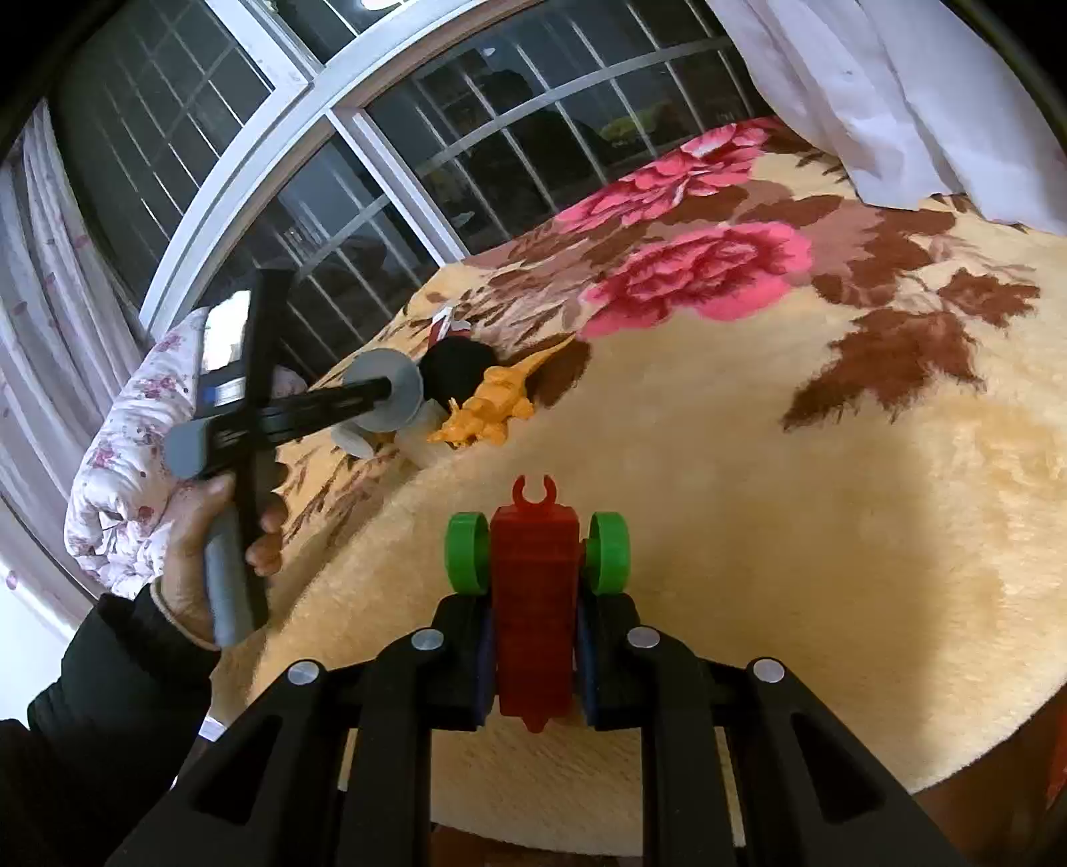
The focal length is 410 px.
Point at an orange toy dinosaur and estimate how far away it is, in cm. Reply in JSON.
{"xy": [501, 399], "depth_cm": 28.2}
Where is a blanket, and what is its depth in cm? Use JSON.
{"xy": [813, 395], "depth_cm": 13.6}
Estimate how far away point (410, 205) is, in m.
0.56
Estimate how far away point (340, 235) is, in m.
0.71
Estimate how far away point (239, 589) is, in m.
0.18
